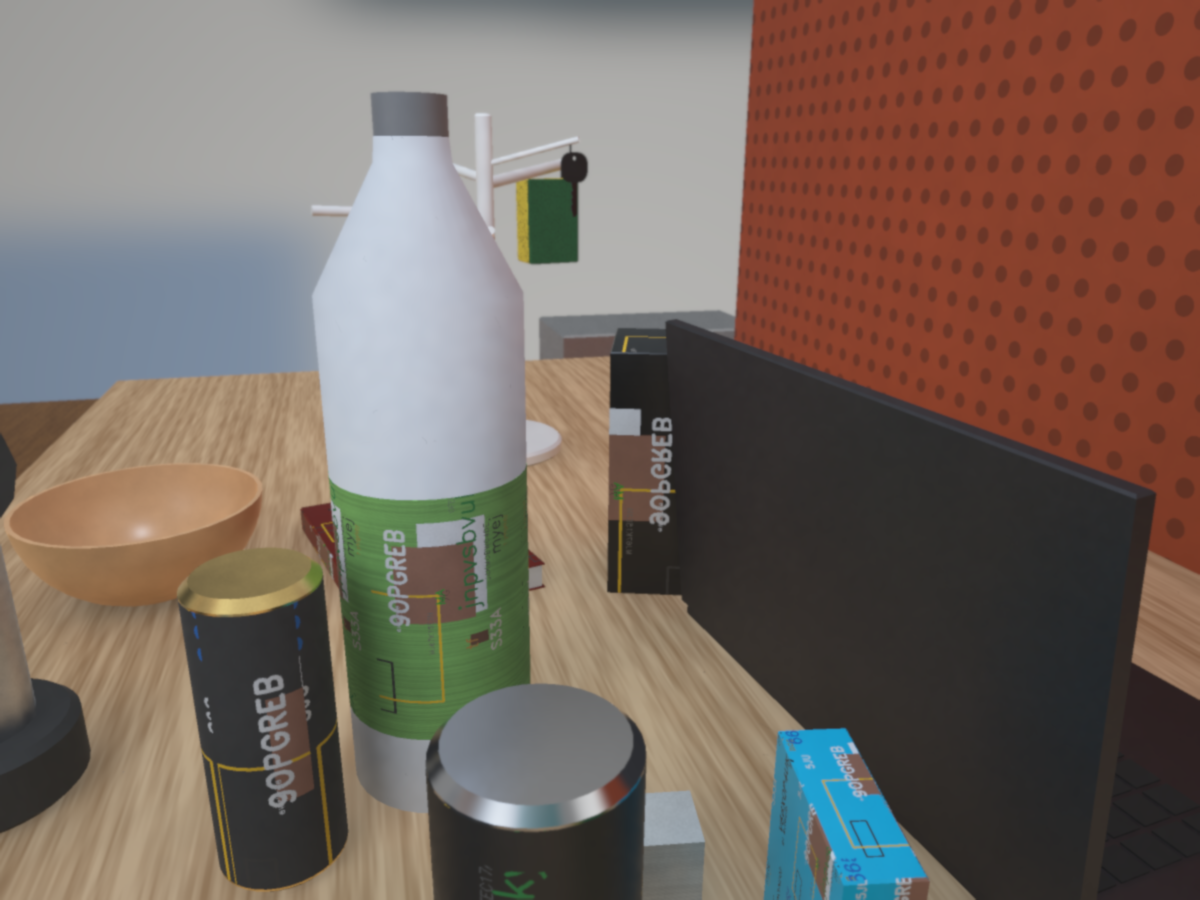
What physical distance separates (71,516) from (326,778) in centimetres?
39.3

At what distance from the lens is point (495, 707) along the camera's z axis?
10.91 inches

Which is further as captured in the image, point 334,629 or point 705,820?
point 334,629

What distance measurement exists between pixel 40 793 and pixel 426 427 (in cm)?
25.2

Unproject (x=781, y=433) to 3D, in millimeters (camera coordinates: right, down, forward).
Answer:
(88, -8, 424)

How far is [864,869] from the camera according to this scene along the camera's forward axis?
0.263m

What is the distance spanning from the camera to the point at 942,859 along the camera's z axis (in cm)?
37.4

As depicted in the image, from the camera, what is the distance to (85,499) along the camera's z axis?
64.2cm

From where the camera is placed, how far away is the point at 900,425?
340 mm

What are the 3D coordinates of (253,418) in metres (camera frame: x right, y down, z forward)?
(-0.402, -0.037, 1.016)

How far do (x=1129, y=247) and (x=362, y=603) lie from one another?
64.2cm

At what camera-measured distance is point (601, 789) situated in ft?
0.794

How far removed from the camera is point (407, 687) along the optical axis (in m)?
0.384

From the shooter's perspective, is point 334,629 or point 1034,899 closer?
point 1034,899

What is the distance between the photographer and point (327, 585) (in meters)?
0.620

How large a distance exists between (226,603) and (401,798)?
0.143 m

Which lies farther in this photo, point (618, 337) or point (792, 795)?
point (618, 337)
